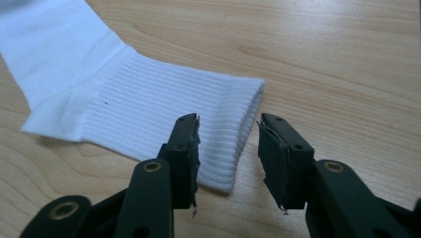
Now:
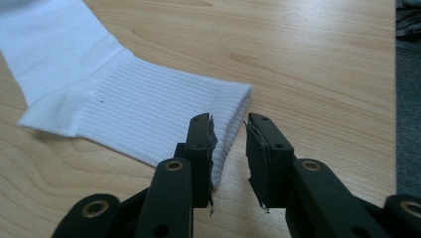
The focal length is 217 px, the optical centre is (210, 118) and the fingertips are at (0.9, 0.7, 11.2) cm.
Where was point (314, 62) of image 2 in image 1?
[330, 52]
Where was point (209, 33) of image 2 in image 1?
[215, 24]
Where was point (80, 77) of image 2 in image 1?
[83, 78]
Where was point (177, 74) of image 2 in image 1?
[183, 71]
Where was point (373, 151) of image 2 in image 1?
[401, 146]
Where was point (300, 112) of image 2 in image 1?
[317, 107]
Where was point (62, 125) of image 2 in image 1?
[66, 129]
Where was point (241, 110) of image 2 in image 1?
[254, 107]
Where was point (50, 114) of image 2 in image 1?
[53, 118]
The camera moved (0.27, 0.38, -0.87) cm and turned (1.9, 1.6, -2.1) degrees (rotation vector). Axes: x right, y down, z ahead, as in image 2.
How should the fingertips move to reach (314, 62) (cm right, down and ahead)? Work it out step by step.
Same point in image 1: (330, 52)
Lens distortion: small
Corrected for the turn = (330, 52) rotated by (-1.9, -1.6, 2.1) degrees = (323, 65)
Parallax in x = 323 − 314 = 9 px, too small to triangulate
Estimated depth ≈ 16.2 cm
Right of the camera = (x − centre x) × depth / focal length = (314 − 210) × 16.2 / 217 = 7.8 cm
Down from the camera = (y − centre y) × depth / focal length = (62 − 118) × 16.2 / 217 = -4.2 cm
Offset = (right, down, depth) − fingertips = (7.8, -4.2, 16.2) − (0.9, 0.7, 11.2) = (6.9, -4.9, 5.0) cm
Would closing now pinch that exact spot? no
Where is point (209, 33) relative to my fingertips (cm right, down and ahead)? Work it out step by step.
Same point in image 1: (215, 24)
Lens distortion: small
Corrected for the turn = (215, 24) rotated by (-1.9, -1.6, 2.1) degrees = (212, 33)
Parallax in x = 212 − 209 = 3 px, too small to triangulate
Estimated depth ≈ 18.1 cm
Right of the camera = (x − centre x) × depth / focal length = (209 − 210) × 18.1 / 217 = -0.1 cm
Down from the camera = (y − centre y) × depth / focal length = (33 − 118) × 18.1 / 217 = -7.1 cm
Offset = (right, down, depth) − fingertips = (-0.1, -7.1, 18.1) − (0.9, 0.7, 11.2) = (-1.0, -7.8, 6.9) cm
Would closing now pinch that exact spot? no
